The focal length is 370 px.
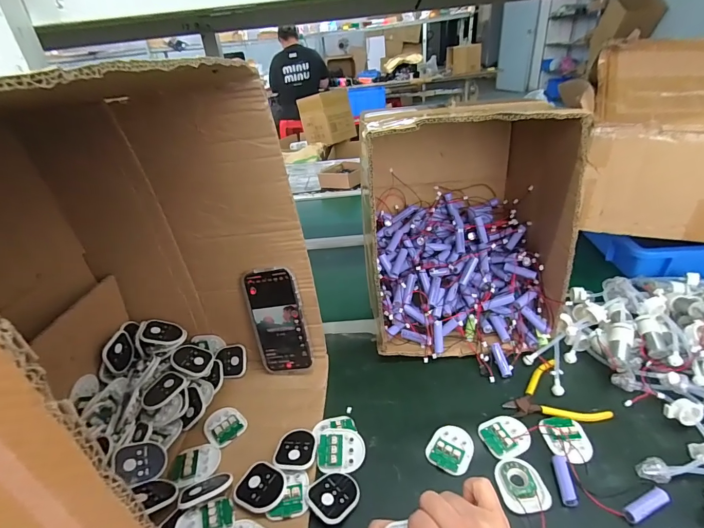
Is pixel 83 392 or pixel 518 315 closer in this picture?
pixel 83 392

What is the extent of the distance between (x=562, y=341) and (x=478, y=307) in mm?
132

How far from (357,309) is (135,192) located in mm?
430

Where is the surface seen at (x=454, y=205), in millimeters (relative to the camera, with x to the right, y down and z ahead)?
(198, -113, 716)

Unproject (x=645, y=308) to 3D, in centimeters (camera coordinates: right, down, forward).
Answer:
(44.3, 6.8, 55.9)

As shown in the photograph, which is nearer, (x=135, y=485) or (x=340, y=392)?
(x=135, y=485)

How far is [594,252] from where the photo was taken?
2.581 feet

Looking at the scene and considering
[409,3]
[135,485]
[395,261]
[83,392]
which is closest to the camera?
[135,485]

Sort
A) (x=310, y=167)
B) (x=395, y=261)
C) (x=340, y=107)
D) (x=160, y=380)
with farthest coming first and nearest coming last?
(x=340, y=107)
(x=310, y=167)
(x=395, y=261)
(x=160, y=380)

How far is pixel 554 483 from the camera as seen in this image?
41.2cm

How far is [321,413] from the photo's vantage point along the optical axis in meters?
0.52

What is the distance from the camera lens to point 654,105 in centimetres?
58.5

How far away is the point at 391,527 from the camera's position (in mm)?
341

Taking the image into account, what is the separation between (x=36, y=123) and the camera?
1.503 ft

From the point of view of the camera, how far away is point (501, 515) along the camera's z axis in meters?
0.30

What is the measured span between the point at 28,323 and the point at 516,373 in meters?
0.67

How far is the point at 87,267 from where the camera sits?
1.756ft

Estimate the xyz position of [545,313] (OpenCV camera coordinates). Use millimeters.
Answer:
(300, 76, 575)

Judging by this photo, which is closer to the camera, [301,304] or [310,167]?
[301,304]

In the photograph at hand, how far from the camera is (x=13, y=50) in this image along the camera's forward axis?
1.408ft

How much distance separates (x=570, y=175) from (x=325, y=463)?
18.84 inches

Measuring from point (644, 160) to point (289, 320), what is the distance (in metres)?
0.62
